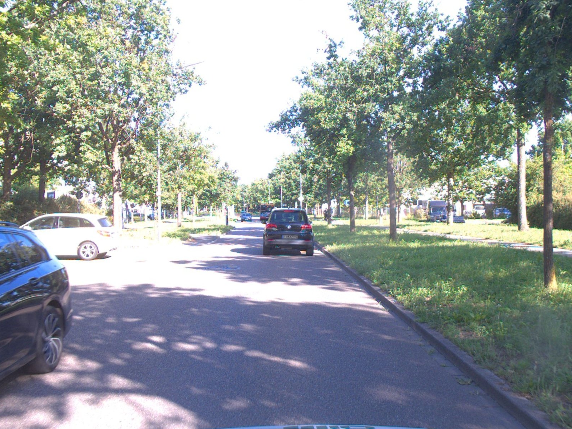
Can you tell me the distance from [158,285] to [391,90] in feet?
39.5

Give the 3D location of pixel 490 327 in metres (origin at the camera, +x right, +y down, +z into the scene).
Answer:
(2.41, 1.27, 6.74)

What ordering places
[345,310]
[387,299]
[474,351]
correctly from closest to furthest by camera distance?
[474,351]
[345,310]
[387,299]

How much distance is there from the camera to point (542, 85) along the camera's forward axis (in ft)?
28.1

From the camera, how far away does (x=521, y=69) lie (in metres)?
9.58

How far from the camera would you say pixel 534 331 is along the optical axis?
641cm

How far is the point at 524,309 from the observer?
7626 millimetres

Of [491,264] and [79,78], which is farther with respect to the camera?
[79,78]

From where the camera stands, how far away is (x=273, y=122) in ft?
110

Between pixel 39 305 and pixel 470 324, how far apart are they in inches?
196

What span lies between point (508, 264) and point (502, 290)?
157 inches

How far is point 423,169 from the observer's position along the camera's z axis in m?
36.5

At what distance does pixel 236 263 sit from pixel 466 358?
1204 centimetres

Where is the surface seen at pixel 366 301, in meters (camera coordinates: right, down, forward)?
(1.43, 1.47, 10.17)

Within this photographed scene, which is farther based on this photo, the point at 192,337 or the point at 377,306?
the point at 377,306

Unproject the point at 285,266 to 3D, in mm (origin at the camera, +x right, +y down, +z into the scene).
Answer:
(-20, 1420, 16407)

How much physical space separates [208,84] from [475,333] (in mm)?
22922

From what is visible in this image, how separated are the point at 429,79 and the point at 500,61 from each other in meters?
11.7

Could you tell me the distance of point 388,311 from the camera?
30.4 ft

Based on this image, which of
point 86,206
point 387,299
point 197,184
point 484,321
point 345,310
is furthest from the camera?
point 197,184

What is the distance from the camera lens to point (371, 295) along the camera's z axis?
36.0ft

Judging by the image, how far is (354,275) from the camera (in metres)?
14.5

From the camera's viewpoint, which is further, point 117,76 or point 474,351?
point 117,76
